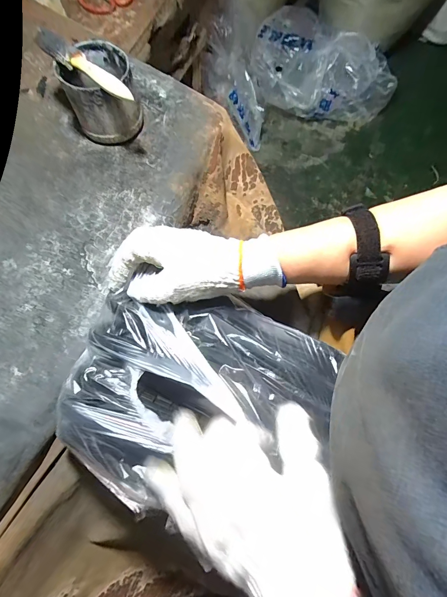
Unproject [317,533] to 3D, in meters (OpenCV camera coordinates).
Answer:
(0.066, 0.165, 0.222)

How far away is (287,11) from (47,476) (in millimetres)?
1459

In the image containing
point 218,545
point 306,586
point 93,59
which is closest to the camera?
point 306,586

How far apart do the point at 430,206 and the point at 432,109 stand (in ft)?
3.936

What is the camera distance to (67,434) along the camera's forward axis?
29.4cm

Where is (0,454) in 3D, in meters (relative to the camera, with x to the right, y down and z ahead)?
(-0.242, 0.169, 0.341)

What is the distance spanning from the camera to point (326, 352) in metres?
0.328

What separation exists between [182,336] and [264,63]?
114.2cm

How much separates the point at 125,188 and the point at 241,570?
441 mm

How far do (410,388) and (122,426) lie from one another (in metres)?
0.237

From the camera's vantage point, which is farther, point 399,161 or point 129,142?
point 399,161

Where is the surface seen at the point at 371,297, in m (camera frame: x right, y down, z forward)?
(0.156, -0.001, 0.333)

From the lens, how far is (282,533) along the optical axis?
220 mm

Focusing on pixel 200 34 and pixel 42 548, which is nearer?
pixel 42 548

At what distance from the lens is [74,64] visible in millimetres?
385

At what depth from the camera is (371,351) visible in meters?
0.240

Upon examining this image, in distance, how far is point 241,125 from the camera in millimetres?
1079

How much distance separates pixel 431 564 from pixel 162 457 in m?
0.203

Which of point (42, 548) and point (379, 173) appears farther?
point (379, 173)

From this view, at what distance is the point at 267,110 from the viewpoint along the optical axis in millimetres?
1172

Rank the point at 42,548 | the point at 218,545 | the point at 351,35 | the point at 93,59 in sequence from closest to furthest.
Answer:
1. the point at 218,545
2. the point at 42,548
3. the point at 93,59
4. the point at 351,35

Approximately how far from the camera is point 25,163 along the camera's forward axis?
459mm

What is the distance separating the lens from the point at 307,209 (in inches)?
41.12
